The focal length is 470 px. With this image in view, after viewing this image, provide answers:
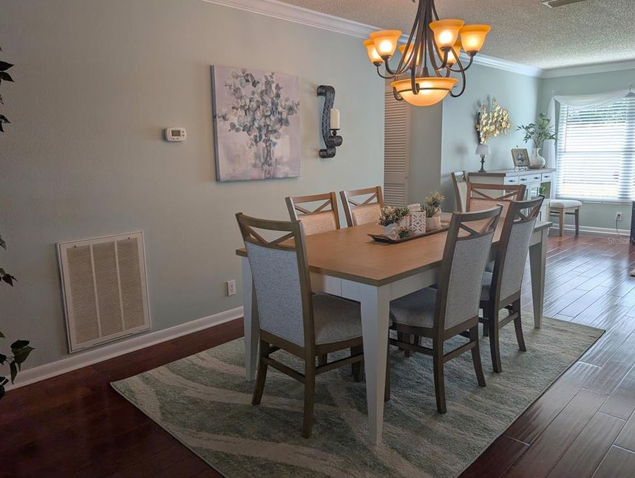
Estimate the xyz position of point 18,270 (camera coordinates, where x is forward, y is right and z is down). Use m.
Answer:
(2.57, -1.66, 0.18)

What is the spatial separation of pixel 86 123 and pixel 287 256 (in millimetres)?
1622

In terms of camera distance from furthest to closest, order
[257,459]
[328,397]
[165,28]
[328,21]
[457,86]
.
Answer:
[457,86]
[328,21]
[165,28]
[328,397]
[257,459]

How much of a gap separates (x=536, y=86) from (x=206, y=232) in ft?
20.5

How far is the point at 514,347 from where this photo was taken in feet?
10.2

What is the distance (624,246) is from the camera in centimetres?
621

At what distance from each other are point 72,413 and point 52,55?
6.37 ft

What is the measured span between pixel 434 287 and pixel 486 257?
0.52 meters

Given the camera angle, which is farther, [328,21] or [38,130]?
[328,21]

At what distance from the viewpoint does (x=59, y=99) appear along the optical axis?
2629 millimetres

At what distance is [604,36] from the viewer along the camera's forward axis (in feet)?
16.3

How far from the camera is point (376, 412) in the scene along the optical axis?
2067mm

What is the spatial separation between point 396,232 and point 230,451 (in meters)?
1.46

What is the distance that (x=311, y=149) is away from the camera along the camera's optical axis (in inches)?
163

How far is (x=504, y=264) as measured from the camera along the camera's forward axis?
2.67m

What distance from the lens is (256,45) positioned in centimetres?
358

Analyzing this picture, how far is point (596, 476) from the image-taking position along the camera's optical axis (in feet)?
6.22

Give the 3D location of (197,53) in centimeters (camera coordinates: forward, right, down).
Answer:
(323, -83, -129)

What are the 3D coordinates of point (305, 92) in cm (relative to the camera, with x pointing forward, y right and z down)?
(401, -10, -125)

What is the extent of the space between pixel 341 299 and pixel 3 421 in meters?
1.80

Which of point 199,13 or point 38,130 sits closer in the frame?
point 38,130

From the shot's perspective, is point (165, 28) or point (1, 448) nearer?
point (1, 448)

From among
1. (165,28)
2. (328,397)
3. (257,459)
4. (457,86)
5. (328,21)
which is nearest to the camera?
(257,459)
